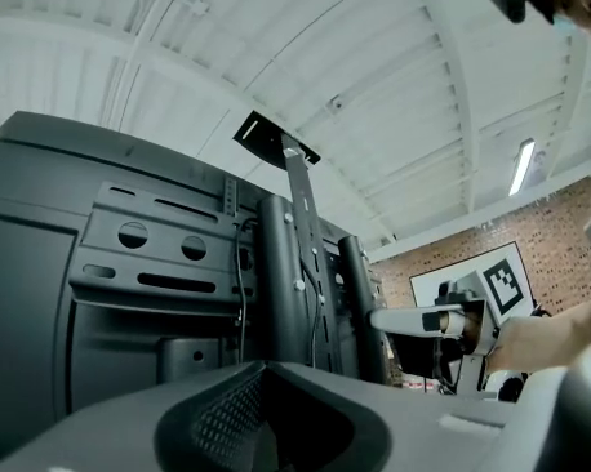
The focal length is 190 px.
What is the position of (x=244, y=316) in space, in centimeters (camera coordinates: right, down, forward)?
(-5.9, 9.5, 20.9)

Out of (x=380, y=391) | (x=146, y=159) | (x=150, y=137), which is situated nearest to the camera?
(x=380, y=391)

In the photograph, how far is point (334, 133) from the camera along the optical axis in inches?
69.57

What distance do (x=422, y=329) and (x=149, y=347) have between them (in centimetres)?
31.5

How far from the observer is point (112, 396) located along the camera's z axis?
0.112 meters

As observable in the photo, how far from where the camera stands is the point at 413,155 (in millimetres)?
2074

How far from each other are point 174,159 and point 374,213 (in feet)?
9.747

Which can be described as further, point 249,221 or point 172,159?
point 172,159

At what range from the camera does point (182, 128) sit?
54.59 inches

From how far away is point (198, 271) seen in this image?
18.7cm

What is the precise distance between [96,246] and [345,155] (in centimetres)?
219.4

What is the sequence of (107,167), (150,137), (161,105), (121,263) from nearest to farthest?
(121,263) < (107,167) < (161,105) < (150,137)

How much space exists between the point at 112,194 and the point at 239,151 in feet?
5.886

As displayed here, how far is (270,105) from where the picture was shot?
144.2 centimetres

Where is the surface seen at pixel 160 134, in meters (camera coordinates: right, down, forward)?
(-1.104, -0.921, 1.364)

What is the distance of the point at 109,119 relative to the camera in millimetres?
1054

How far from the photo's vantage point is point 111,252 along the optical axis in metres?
0.129

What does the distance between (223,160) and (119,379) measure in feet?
6.436

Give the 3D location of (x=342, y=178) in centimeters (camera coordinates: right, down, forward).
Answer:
(53.5, -65.1, 221.5)

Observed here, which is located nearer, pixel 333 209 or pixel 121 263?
pixel 121 263

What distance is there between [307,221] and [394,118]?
1899 mm

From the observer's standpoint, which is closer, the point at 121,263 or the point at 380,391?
the point at 380,391

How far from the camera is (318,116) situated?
5.242 ft
